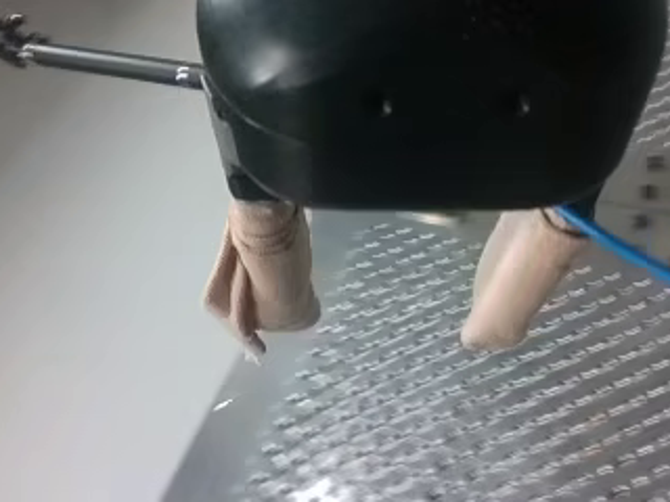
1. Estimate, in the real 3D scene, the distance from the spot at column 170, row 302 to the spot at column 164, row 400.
Around 94mm, point to point.
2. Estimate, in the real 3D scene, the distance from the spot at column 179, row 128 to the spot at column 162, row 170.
Around 63mm, point to point.
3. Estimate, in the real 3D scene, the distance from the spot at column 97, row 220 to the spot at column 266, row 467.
Around 334mm, point to point.
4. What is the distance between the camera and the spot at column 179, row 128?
It's 704mm away.
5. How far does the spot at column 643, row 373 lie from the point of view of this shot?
The spot at column 643, row 373 sits about 408mm away.
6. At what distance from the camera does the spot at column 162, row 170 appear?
Looks like 667mm.
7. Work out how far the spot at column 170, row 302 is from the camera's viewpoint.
558mm.
